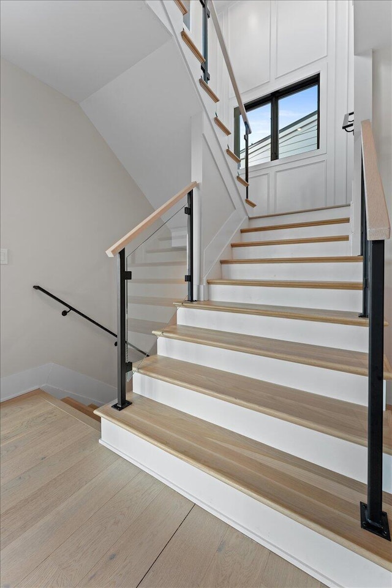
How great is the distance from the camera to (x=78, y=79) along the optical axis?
7.84 ft

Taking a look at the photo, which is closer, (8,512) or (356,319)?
(8,512)

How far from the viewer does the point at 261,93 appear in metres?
3.86

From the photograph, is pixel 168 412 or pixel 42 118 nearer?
pixel 168 412

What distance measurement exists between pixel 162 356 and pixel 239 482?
100cm

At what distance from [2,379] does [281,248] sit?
98.0 inches

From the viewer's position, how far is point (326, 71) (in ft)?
11.0

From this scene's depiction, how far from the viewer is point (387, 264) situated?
167 cm

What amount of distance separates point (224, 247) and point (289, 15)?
352 cm

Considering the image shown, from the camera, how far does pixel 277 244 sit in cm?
239

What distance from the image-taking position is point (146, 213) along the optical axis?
3.48 m

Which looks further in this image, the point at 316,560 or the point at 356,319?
the point at 356,319

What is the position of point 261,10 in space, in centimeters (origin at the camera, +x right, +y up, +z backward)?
(92, 399, -383)

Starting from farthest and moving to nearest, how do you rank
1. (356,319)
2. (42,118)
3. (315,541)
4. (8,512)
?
(42,118) → (356,319) → (8,512) → (315,541)

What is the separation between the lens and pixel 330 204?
340cm

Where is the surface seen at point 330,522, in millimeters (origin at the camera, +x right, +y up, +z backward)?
(431, -733, -875)

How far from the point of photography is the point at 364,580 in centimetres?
82

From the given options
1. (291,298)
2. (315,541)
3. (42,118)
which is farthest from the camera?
(42,118)

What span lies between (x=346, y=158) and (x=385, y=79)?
5.43 feet

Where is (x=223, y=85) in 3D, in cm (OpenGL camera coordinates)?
(41, 317, -415)

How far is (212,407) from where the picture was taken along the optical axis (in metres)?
1.39

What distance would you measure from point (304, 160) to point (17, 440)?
4.10m

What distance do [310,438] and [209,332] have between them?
911 millimetres
